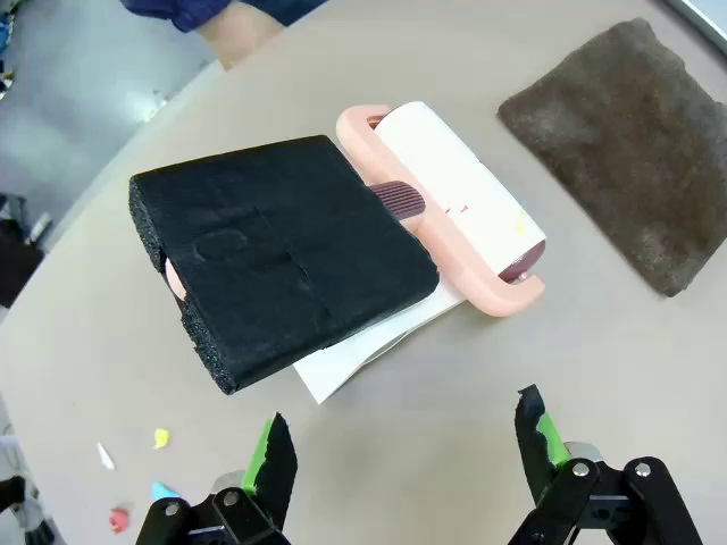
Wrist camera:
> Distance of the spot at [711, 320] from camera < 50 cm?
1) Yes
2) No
1) Yes
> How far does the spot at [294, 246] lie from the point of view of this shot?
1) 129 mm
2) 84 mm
1) 129 mm
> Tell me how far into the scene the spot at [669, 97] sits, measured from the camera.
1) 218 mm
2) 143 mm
1) 218 mm
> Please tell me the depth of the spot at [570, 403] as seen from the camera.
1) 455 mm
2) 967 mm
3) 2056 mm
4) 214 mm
4) 214 mm
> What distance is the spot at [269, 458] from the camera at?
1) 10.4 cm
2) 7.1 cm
1) 10.4 cm
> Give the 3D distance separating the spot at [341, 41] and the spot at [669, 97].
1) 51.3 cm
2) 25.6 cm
2) 25.6 cm
